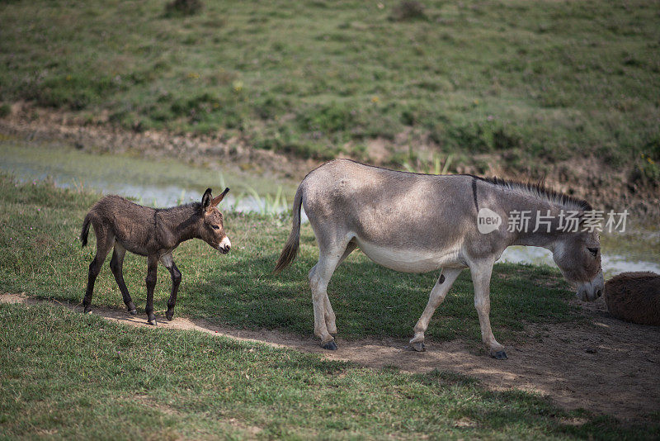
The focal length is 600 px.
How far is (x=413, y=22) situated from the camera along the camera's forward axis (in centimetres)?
2414

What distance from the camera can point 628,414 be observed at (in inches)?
233

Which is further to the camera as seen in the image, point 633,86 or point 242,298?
point 633,86

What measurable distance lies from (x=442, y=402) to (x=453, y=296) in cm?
333

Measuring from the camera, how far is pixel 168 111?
62.4ft

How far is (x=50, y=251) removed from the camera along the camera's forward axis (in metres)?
8.95

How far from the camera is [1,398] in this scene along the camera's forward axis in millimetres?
5410

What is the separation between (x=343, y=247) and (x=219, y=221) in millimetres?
1554

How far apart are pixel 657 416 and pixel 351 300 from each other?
13.4ft

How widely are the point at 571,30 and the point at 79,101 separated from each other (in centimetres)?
1771

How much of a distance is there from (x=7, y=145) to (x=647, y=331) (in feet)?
53.9

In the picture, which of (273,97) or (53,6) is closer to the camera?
(273,97)

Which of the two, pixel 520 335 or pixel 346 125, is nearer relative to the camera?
pixel 520 335

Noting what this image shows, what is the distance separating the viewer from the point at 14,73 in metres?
20.5

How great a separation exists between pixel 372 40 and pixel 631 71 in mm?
9003

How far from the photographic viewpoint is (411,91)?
19609 millimetres

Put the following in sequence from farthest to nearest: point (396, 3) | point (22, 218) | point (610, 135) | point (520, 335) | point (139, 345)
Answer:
point (396, 3), point (610, 135), point (22, 218), point (520, 335), point (139, 345)

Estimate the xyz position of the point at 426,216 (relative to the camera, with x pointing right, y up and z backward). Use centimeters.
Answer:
(113, 4, -706)

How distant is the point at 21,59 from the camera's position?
2152cm

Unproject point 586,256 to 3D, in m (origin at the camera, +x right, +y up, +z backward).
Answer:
(3.14, -0.44, -7.36)

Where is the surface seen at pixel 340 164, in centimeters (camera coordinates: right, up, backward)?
(13, 69, -748)

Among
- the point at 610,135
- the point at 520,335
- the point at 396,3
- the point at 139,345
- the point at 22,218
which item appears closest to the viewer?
the point at 139,345

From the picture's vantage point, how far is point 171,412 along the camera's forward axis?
5441mm
